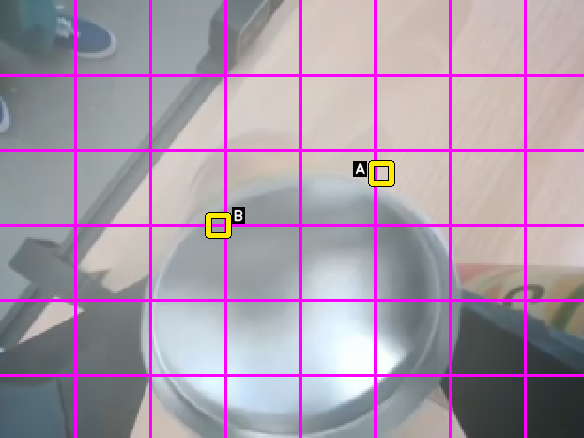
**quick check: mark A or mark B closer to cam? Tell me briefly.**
Mark B, by the look of it.

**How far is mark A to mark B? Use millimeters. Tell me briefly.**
Just about 131 millimetres.

